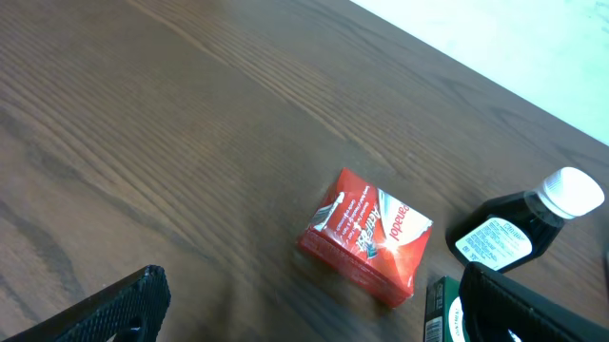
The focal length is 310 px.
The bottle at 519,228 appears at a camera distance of 221 millimetres.
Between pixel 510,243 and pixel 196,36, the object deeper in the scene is pixel 196,36.
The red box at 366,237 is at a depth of 218 millimetres.
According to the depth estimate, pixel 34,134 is 230 millimetres from the camera.
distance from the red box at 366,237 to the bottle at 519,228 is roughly 112 millimetres
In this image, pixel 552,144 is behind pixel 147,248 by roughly 247 millimetres.
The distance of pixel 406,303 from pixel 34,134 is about 307 millimetres.
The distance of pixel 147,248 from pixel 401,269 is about 171 millimetres.
